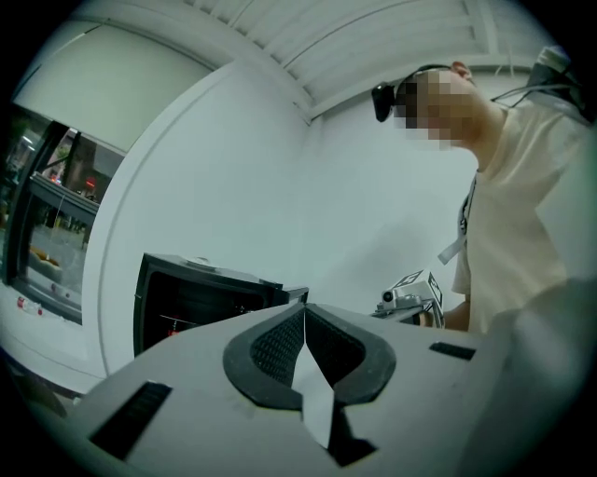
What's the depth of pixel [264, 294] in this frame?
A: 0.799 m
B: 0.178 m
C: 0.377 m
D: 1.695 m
C: 0.377 m
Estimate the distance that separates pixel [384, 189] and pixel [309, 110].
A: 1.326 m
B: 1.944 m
A: 1.326 m
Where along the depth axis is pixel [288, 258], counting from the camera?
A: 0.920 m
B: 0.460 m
A: 0.920 m
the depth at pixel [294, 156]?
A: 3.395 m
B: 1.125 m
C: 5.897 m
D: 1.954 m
B: 1.125 m
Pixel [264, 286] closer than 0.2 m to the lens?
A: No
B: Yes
A: No
